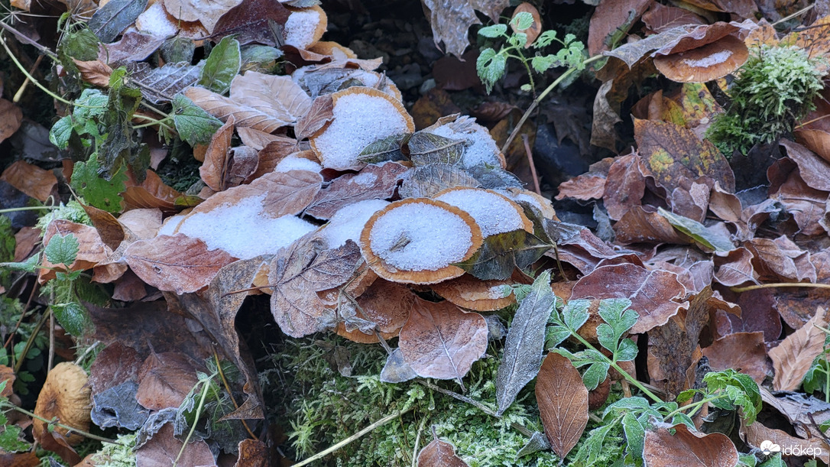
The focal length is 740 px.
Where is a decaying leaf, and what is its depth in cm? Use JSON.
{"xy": [561, 402], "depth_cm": 35.9}
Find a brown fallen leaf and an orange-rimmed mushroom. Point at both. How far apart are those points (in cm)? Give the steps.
Brown fallen leaf: pixel (175, 262), depth ~ 40.9 cm
Orange-rimmed mushroom: pixel (419, 241), depth ~ 38.2 cm
Gap in the image plane ~ 13.5 cm
Depth gap = 40.9 - 38.2 = 2.7 cm
Straight-line distance = sqrt(gap in the image plane**2 + depth gap**2) = sqrt(13.5**2 + 2.7**2) = 13.8 cm
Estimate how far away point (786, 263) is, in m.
0.46
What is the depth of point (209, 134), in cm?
47.1
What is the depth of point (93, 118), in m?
0.47
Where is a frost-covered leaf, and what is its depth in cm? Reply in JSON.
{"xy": [523, 342], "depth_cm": 37.0}
